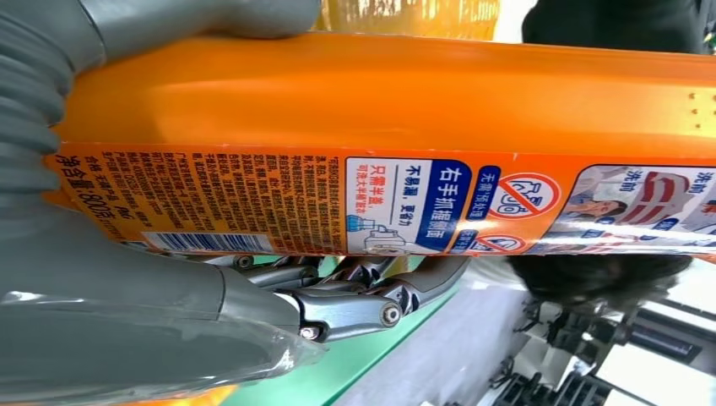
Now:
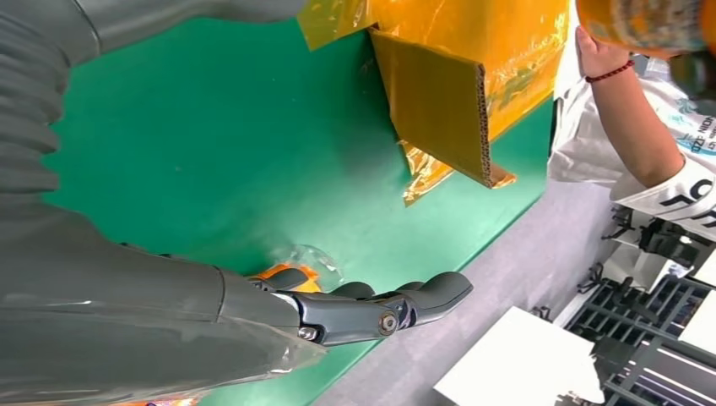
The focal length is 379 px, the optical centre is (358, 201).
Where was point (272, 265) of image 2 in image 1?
hidden
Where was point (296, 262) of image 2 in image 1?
hidden
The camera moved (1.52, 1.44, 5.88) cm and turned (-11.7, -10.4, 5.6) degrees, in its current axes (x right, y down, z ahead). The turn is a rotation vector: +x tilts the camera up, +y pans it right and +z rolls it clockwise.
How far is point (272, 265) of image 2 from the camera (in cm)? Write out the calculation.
Match in image 1: hidden, so can't triangulate
Estimated depth ~ 33.1 cm
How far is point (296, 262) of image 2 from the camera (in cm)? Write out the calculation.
Match in image 1: hidden, so can't triangulate
Estimated depth ~ 33.2 cm
